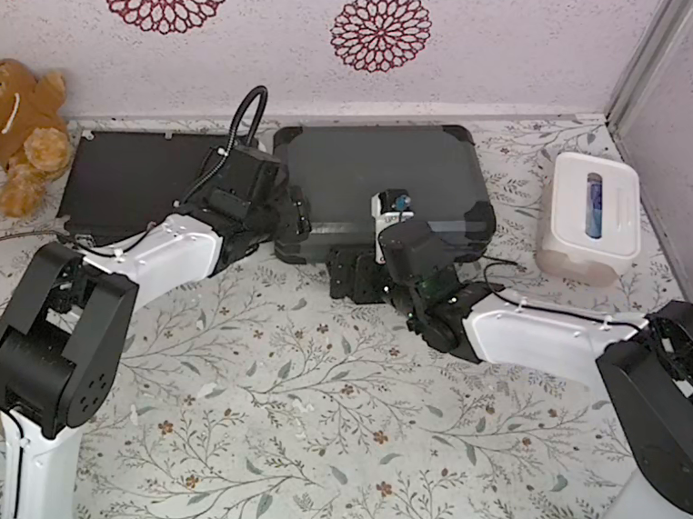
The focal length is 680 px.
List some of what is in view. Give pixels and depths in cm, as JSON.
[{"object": "white tissue box", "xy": [593, 229], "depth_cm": 101.0}, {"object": "brown teddy bear", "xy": [22, 131], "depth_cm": 112.0}]
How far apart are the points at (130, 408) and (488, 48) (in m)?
0.826
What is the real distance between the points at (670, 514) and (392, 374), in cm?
42.1
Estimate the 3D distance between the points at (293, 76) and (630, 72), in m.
0.594
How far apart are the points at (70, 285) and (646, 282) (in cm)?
86.9
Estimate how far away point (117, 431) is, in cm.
88.5
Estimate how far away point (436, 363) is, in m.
0.944
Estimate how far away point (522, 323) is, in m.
0.613
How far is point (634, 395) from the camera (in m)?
0.487
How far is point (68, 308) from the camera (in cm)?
58.6
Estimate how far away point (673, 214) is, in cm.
112.4
